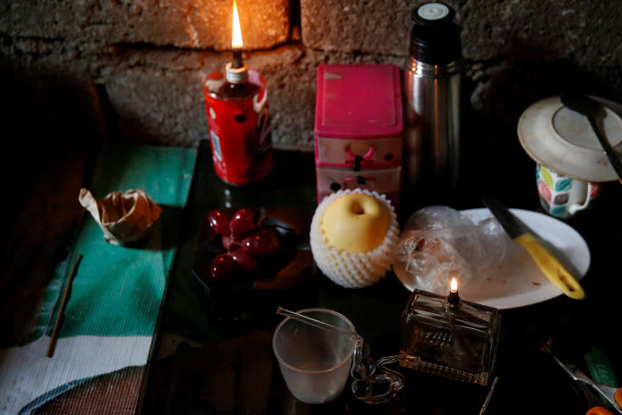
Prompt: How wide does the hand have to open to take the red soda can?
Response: around 68mm

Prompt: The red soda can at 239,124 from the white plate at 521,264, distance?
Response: around 354mm

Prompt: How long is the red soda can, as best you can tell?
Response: around 137mm

